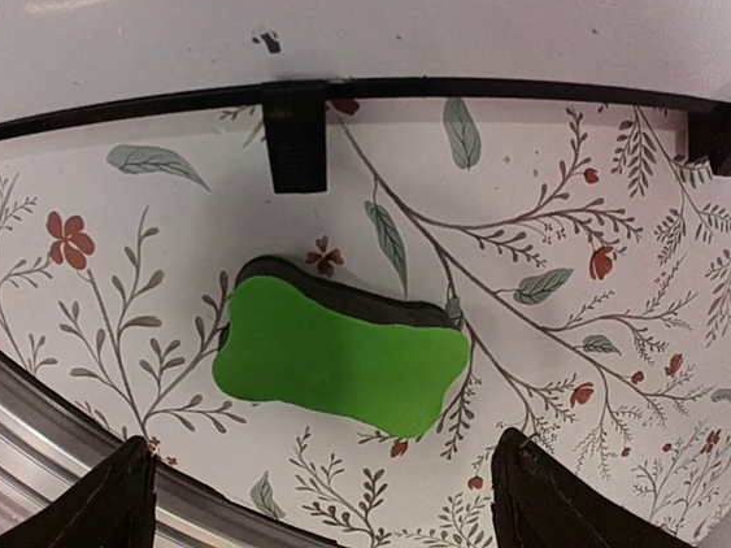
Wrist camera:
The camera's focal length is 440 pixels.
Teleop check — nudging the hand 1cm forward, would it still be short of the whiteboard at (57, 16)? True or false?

true

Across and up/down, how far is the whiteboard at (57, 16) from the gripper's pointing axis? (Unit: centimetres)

left 5.4cm, then up 9.7cm

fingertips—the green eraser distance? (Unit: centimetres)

3.2cm

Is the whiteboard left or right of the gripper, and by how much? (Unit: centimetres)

left 5.4cm

